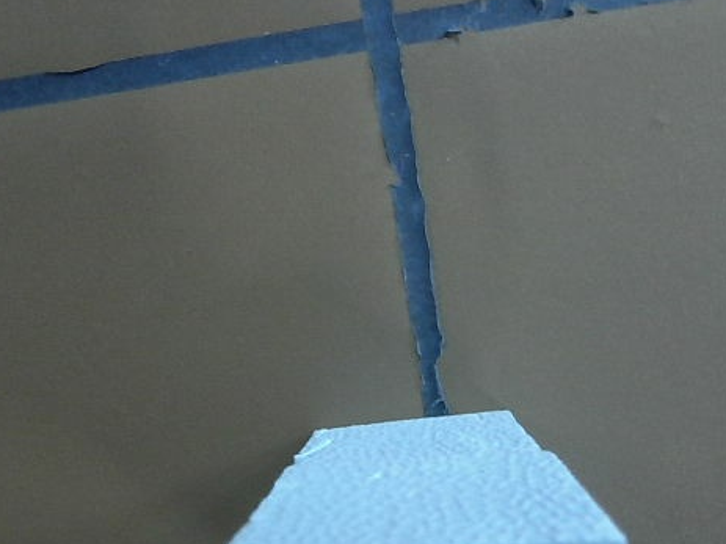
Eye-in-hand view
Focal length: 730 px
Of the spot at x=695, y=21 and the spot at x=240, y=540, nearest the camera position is the spot at x=240, y=540.
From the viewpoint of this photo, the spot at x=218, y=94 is 9 inches away.
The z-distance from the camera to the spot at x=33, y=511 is 9 inches.
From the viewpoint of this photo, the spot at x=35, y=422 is 9 inches away.
